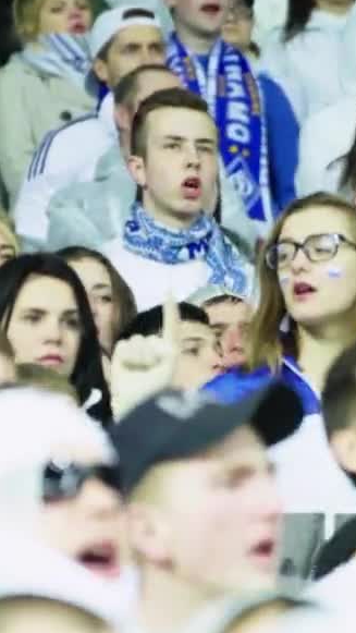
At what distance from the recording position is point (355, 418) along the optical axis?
1163cm

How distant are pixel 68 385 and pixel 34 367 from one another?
0.29ft

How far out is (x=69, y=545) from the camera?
9662 mm

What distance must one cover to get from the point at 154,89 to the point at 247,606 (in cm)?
1110

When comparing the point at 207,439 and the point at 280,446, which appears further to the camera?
the point at 280,446

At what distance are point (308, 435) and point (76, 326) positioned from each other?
3.94ft

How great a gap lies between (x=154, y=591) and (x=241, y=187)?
978cm

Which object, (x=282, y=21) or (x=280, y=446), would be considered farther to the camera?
(x=282, y=21)

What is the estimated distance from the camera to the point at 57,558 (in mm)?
9561

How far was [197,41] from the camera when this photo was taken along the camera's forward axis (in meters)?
20.3

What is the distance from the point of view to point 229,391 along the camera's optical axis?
13.6m

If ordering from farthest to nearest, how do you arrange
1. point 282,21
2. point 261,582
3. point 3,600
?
point 282,21, point 261,582, point 3,600

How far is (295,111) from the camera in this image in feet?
68.0

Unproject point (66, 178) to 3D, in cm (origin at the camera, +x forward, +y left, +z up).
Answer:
(1896, 32, 40)

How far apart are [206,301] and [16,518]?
6424 mm

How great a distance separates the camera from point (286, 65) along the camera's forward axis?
830 inches

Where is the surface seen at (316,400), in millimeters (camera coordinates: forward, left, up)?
(13802, -290, -176)

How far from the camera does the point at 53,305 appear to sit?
14394mm

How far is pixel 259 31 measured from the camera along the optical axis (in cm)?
2220

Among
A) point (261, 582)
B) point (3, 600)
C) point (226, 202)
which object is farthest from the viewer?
point (226, 202)

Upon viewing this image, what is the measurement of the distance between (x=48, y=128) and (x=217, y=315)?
4443 mm

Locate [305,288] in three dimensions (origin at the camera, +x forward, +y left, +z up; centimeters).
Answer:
(1403, -27, 6)

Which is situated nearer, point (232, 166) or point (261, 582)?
point (261, 582)
